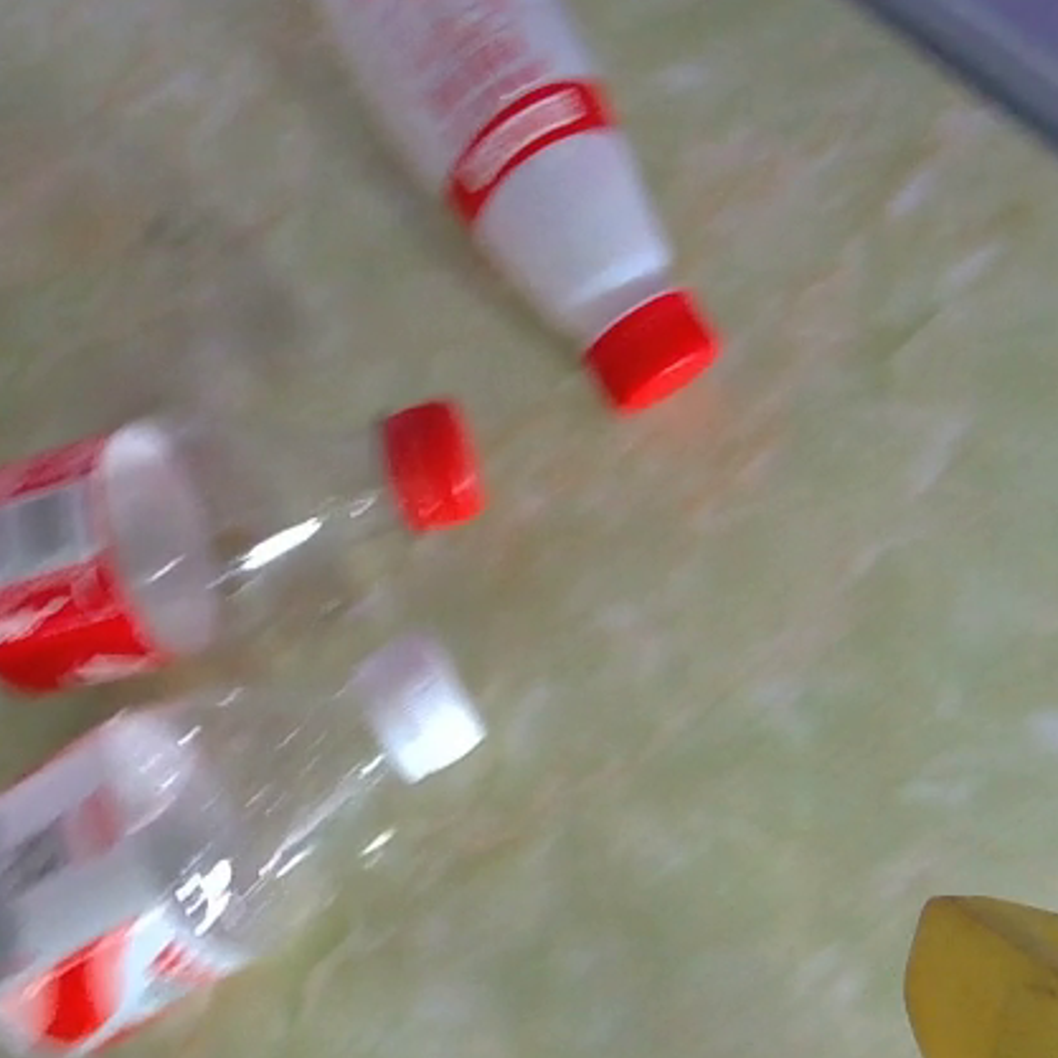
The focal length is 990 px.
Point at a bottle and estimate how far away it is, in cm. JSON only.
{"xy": [470, 62], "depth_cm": 23.7}
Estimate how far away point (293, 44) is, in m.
0.315
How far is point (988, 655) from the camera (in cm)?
22.8
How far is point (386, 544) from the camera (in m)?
0.274
